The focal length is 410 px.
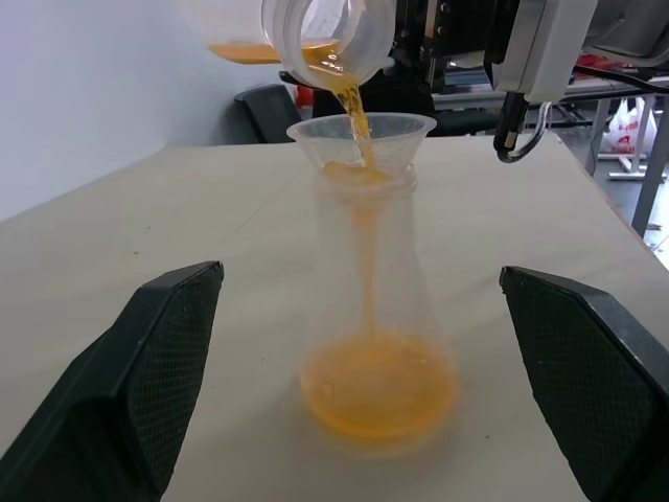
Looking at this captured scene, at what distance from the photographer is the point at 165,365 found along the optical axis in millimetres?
68

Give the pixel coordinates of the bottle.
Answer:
[376, 314]

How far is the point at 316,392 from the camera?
24.1 centimetres

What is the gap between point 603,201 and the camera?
0.456m

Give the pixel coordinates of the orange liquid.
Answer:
(378, 387)

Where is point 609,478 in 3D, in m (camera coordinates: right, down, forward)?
(0.043, 0.035, 0.063)

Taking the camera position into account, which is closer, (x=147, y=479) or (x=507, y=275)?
(x=147, y=479)

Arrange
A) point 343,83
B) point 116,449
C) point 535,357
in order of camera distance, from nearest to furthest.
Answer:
point 116,449
point 535,357
point 343,83

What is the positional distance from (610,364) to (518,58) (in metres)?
0.143

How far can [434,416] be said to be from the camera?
0.719 ft

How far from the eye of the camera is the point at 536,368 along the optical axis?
0.084m

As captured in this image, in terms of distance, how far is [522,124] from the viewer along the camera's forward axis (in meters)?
0.209

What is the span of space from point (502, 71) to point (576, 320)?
134 millimetres

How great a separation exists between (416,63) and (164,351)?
0.177m

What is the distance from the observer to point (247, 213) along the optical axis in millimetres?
523

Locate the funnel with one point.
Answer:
[362,135]

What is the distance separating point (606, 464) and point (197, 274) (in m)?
0.081

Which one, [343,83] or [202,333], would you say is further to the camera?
[343,83]

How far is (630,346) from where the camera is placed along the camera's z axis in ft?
0.207

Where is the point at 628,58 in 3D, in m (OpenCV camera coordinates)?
(0.144, -0.095, 0.199)
